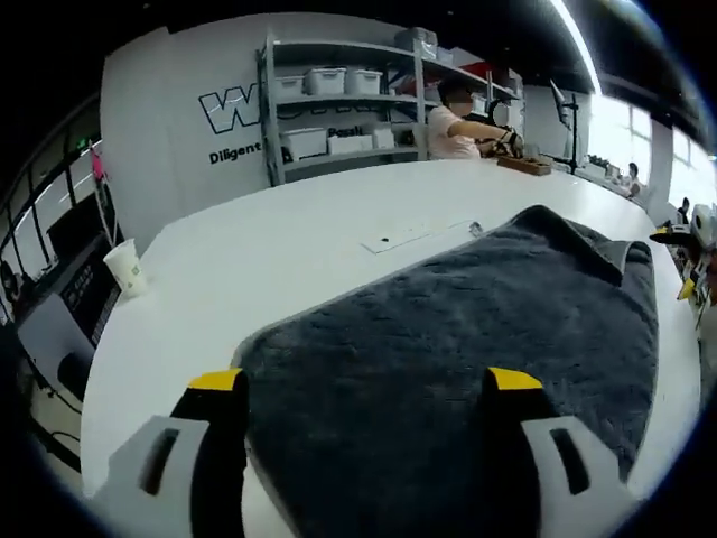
In this photo, of the towel near (471,336) and the spot at (291,185), the one closer to the camera is the towel near (471,336).
Of the pair the spot at (206,259) and the spot at (301,355), the one farther out is the spot at (206,259).
Comparing how far the flat white plate near (409,233) and the spot at (325,146) are from the camera, the farther is the spot at (325,146).
The range from the camera to the spot at (472,303) is 21 centimeters.
